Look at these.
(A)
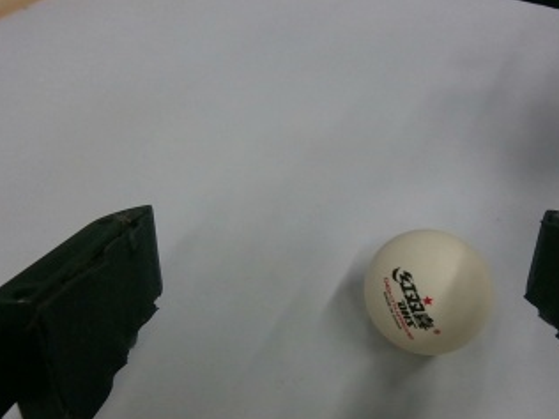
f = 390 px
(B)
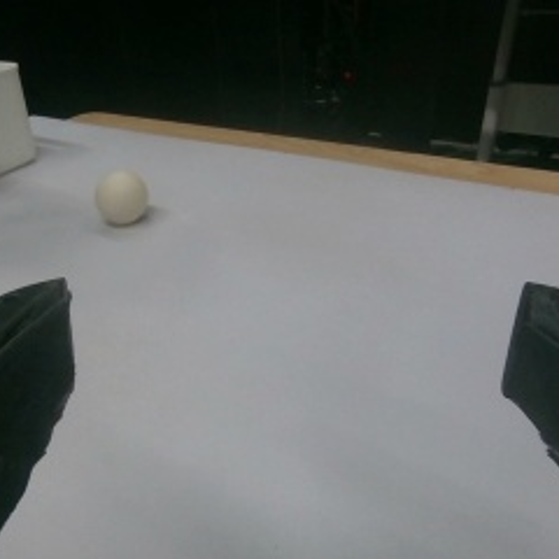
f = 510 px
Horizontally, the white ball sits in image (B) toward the left.
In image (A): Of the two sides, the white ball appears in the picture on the right.
